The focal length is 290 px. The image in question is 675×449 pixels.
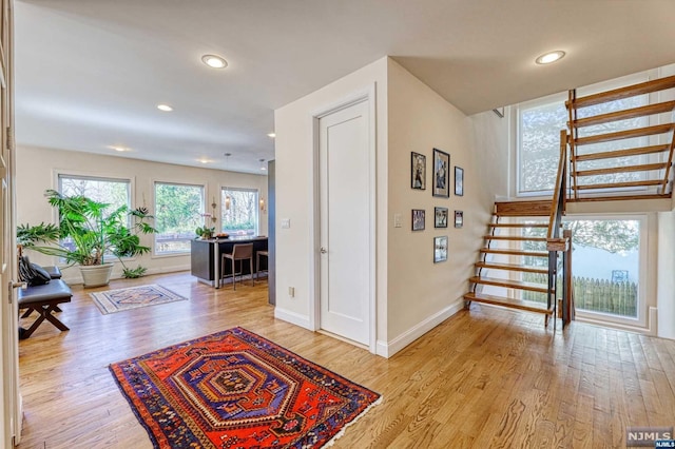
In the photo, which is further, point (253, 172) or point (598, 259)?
point (253, 172)

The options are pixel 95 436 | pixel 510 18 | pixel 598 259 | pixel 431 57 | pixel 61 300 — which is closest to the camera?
pixel 95 436

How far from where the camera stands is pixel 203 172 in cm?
737

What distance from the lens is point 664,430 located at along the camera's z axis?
1669 millimetres

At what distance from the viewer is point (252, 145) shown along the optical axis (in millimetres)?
5395

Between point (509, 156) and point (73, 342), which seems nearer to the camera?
point (73, 342)

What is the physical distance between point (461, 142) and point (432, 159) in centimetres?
94

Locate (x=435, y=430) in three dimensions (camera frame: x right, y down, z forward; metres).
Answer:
(0.56, 1.19, 1.67)

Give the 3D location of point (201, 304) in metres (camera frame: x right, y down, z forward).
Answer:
(-1.97, 1.15, 4.20)

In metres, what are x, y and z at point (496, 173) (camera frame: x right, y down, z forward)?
(2.73, -0.88, 4.99)

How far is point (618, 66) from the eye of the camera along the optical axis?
8.57 feet

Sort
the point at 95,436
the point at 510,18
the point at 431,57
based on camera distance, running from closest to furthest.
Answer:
1. the point at 95,436
2. the point at 510,18
3. the point at 431,57

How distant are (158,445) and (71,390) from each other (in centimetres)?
108

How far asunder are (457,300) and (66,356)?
4132 millimetres

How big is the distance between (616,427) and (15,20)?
461cm

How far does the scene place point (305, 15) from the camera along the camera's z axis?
6.39ft

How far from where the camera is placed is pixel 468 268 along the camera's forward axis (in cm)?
407

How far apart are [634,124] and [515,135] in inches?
65.3

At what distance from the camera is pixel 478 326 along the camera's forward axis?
3.29 meters

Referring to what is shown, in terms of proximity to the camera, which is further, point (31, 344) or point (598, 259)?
point (598, 259)

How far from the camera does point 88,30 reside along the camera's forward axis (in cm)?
209

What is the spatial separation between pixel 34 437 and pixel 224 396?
99cm

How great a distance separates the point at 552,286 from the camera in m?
3.25
